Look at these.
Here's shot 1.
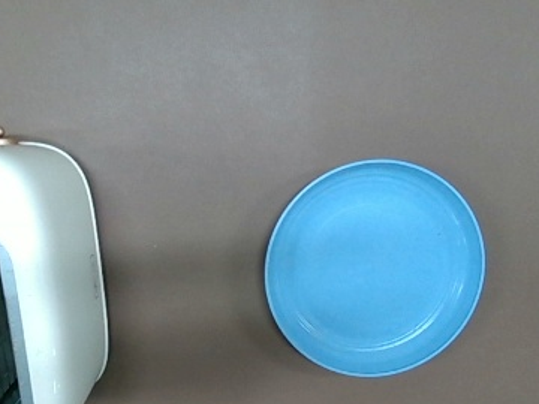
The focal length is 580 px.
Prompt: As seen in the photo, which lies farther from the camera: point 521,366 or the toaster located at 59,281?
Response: point 521,366

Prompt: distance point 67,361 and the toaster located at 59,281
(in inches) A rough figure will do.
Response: 2 in

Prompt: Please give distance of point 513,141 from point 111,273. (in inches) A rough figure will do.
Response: 15 in

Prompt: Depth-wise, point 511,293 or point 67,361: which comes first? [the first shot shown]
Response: point 67,361

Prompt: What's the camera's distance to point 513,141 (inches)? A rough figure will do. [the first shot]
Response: 22 in

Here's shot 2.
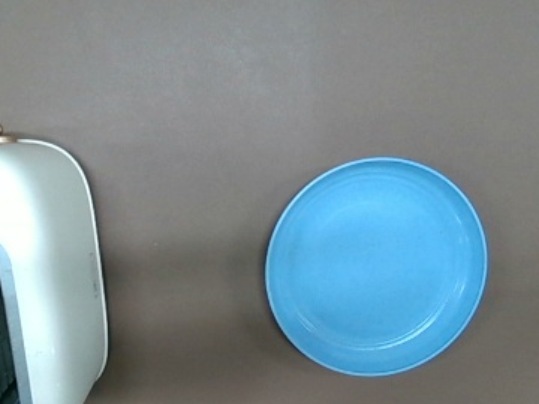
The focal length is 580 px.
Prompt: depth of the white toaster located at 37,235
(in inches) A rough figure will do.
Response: 14 in

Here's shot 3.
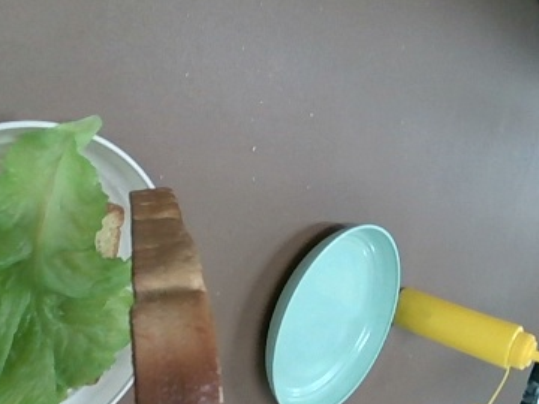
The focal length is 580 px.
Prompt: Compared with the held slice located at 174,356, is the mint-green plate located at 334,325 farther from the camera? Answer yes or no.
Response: yes

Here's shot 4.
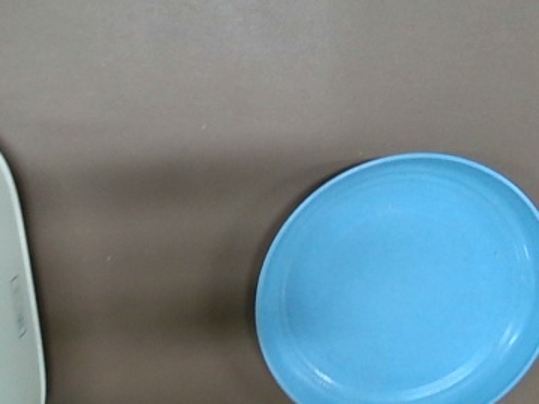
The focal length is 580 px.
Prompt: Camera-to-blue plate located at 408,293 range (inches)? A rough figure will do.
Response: 16 in

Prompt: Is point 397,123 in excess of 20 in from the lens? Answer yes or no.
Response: no

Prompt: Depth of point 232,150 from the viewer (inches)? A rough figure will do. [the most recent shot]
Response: 15 in

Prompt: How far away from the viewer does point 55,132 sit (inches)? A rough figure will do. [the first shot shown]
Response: 20 in

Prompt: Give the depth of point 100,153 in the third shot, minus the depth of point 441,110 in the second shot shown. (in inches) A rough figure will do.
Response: -8 in

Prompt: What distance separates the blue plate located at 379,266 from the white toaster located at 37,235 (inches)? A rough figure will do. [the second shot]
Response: 12 in

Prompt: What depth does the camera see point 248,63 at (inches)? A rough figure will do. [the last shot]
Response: 14 in

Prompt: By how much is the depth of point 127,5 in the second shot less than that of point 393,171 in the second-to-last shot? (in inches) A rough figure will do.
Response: 5 in

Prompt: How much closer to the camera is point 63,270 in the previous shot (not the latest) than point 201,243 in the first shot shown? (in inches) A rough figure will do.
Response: 9 in

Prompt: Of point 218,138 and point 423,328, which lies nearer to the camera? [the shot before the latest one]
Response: point 218,138

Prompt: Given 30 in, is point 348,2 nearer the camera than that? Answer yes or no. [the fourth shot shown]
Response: yes

